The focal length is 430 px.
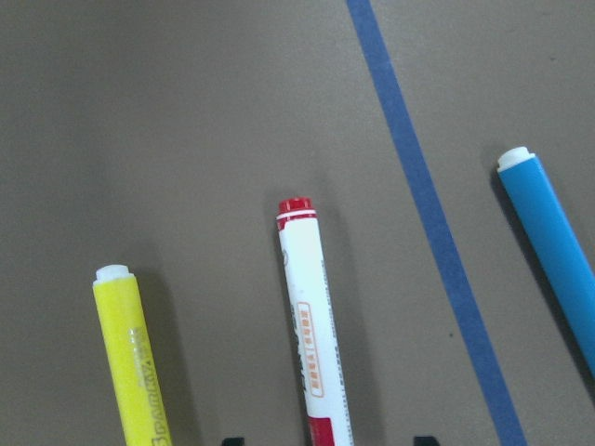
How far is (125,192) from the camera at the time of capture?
0.178 m

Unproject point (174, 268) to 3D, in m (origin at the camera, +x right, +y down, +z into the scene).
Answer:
(-0.050, 0.017, 0.174)

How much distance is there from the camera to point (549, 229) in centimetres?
16.6

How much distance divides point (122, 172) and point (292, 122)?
74 mm

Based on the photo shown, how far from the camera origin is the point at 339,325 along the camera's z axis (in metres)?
0.173

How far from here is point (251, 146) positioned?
0.594 feet

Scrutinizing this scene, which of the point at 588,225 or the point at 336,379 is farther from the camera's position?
the point at 588,225

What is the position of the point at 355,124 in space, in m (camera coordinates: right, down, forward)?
(0.025, -0.043, 0.183)

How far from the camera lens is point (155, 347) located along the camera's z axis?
0.559ft

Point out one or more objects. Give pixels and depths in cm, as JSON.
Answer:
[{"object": "blue pen", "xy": [553, 241], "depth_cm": 16.6}, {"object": "red pen", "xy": [310, 344], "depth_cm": 15.7}]

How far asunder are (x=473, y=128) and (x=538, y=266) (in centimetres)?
6.3

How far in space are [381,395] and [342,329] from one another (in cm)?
2.9

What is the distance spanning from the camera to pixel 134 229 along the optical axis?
176mm

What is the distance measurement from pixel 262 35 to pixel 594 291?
0.168 m

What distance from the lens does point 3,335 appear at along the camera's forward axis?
0.558 ft

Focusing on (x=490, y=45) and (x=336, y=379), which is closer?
(x=336, y=379)

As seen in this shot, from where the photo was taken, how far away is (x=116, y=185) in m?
0.178
